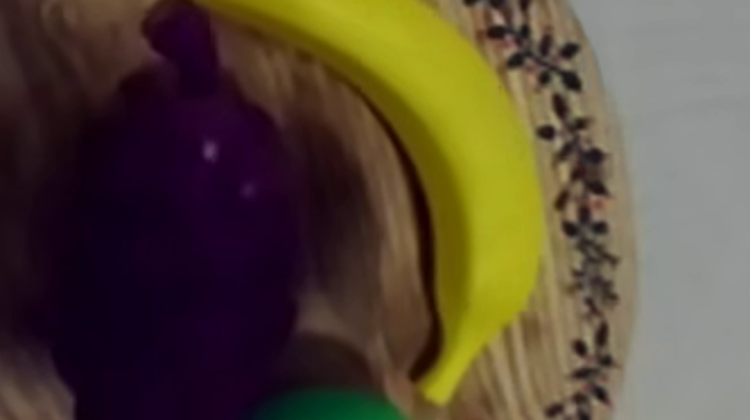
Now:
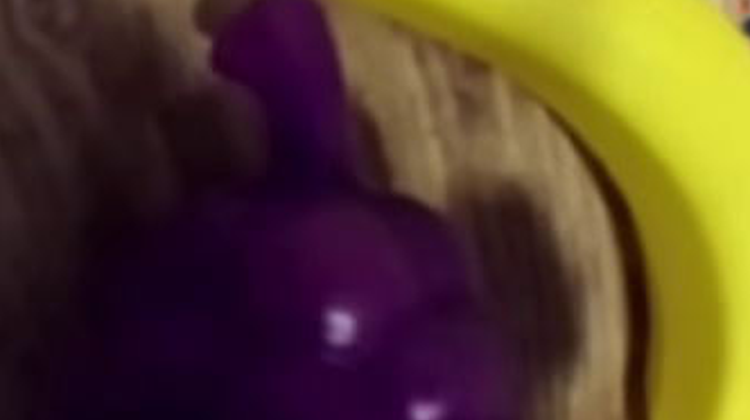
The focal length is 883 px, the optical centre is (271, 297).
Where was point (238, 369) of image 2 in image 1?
[159, 167]
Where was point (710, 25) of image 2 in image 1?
[428, 20]
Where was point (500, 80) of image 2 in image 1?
[318, 66]
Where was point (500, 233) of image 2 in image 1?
[321, 156]
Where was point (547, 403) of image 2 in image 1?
[364, 276]
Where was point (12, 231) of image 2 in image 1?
[36, 141]
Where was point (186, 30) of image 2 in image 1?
[136, 35]
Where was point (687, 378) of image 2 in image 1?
[450, 247]
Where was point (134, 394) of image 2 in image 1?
[108, 189]
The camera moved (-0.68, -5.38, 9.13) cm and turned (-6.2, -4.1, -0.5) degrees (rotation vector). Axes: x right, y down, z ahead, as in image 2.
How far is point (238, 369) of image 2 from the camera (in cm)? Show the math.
In image 1: (159, 167)
Lens distortion: small
Corrected for the turn = (159, 167) rotated by (6.2, 4.1, 0.5) degrees = (223, 68)
Shift in y = 68 − 369 = -301 px
Pixels from centre = 68 − 297 = -229 px
Depth = (focal length × move down − pixels from centre × move ahead) / shift = (883 × (-5.38) − (-229) × 9.13) / (-301) = (-4750.54 − (-2090.77)) / (-301) = -2659.77 / (-301) = 8.8 cm
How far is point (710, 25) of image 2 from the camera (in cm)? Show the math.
In image 1: (428, 20)
Lens distortion: too large to triangulate
Depth ≈ 10.8 cm
